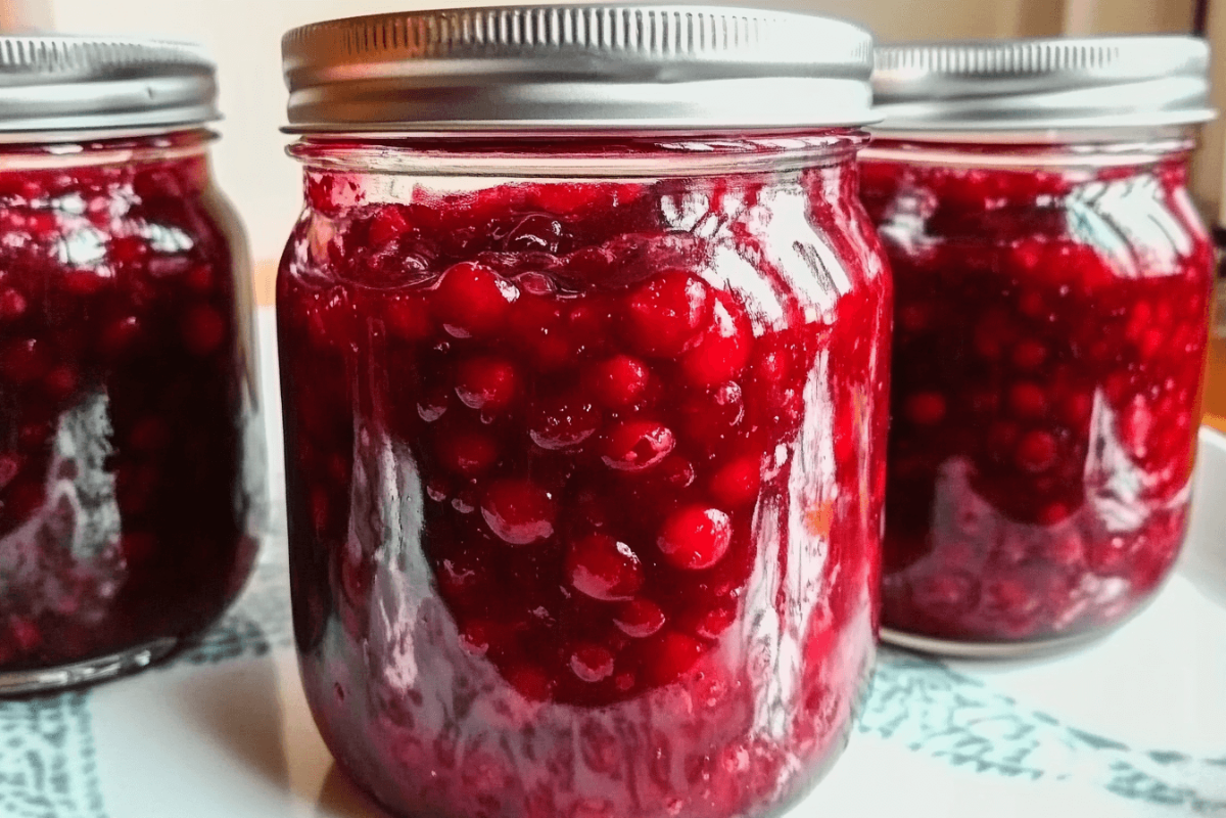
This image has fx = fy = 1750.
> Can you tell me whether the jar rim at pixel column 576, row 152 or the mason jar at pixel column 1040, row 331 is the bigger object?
the mason jar
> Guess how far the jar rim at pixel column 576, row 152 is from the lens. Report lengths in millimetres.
263 mm
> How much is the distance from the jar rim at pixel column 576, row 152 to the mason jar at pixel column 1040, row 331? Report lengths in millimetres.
106 mm
